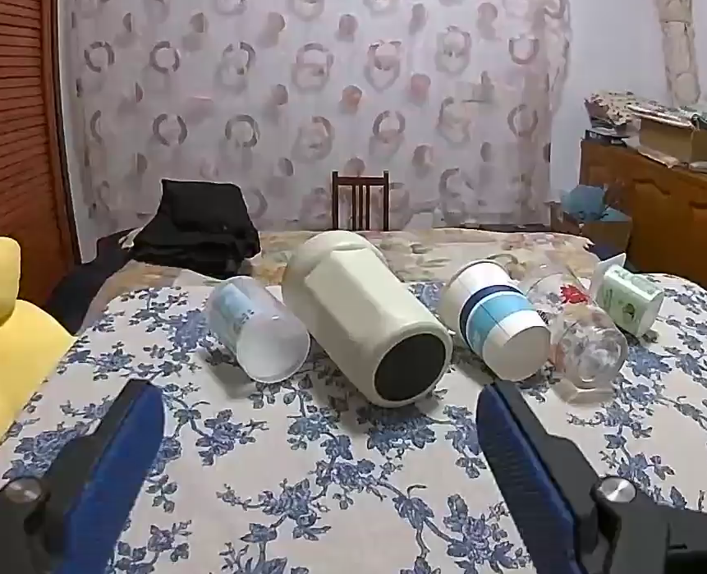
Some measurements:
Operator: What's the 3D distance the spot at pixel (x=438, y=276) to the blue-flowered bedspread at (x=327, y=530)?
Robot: ~105 cm
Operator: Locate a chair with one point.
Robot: (x=361, y=199)
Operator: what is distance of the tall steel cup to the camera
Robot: I can't find the tall steel cup in this picture.
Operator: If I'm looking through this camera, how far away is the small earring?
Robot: The camera can't see the small earring from here.
